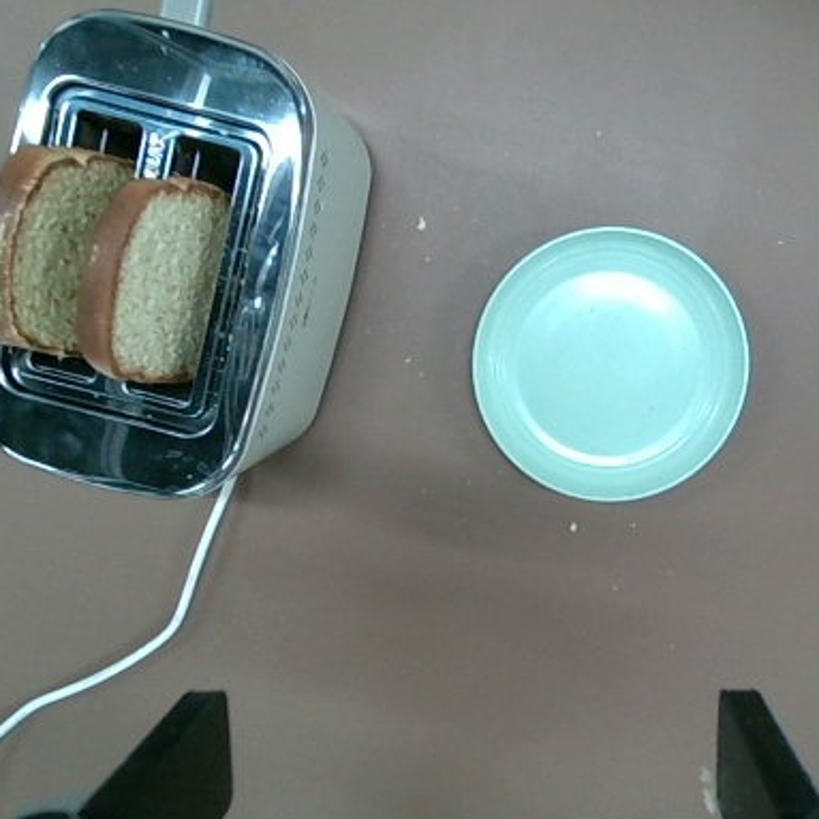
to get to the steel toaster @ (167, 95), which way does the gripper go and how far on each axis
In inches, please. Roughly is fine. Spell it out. Left: seven inches, up: eight inches, forward: eleven inches
